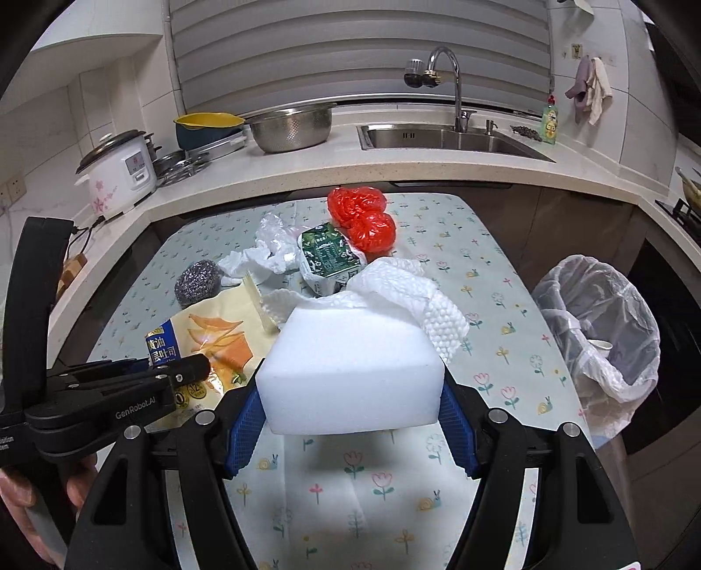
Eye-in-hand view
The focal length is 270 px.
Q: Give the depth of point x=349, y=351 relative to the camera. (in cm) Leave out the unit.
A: 10.2
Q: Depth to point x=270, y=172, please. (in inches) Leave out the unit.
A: 20.6
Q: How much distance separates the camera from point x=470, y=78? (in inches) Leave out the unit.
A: 30.4
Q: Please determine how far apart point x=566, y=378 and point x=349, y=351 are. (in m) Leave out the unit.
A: 0.251
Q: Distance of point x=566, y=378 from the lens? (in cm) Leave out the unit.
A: 20.5
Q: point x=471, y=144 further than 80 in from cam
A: No.
